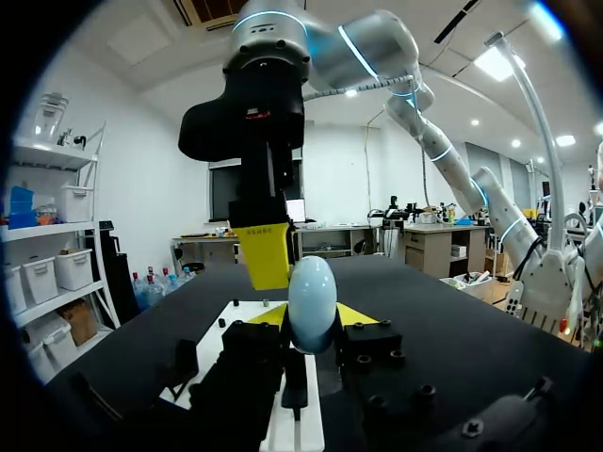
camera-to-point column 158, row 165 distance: 1.90 metres
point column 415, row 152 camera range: 2.75 metres
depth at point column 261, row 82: 0.12 metres
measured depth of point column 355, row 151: 2.86 metres
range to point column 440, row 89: 1.54 metres
